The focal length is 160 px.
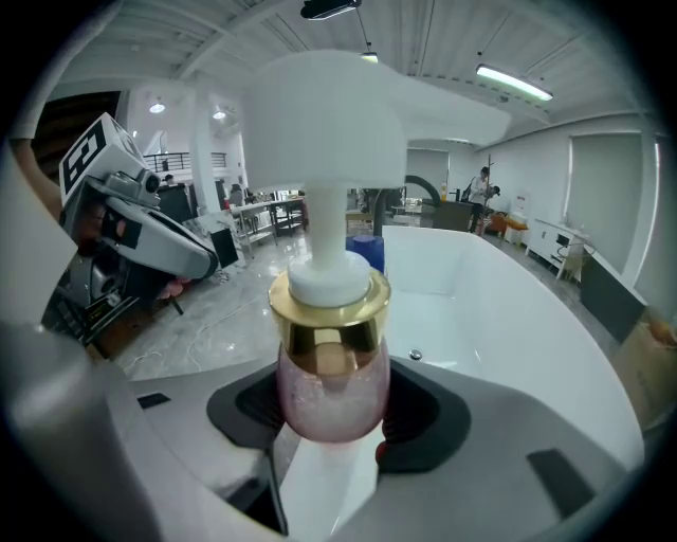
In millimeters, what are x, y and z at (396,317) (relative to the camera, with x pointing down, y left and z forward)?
(274, -353, 932)

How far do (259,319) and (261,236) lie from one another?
6.109 ft

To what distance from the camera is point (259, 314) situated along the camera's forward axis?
1.22m

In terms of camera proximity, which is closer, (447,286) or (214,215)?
(447,286)

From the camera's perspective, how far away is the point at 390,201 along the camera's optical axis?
401.1 centimetres

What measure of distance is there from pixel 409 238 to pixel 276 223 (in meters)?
2.90

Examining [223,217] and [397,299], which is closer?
[397,299]

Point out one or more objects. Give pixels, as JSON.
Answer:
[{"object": "bottle", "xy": [330, 381]}]

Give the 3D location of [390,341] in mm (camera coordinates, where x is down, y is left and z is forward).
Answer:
(362, -273, 779)

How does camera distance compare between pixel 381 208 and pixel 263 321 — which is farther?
pixel 263 321

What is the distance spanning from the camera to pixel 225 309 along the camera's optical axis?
1264 millimetres

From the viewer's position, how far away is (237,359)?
2.763 feet

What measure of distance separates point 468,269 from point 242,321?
172.8 centimetres

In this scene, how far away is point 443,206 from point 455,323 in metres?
1.49

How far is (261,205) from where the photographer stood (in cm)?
234.0

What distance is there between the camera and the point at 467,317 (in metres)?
0.80

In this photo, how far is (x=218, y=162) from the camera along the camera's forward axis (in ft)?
17.18

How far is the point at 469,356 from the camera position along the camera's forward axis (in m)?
0.62
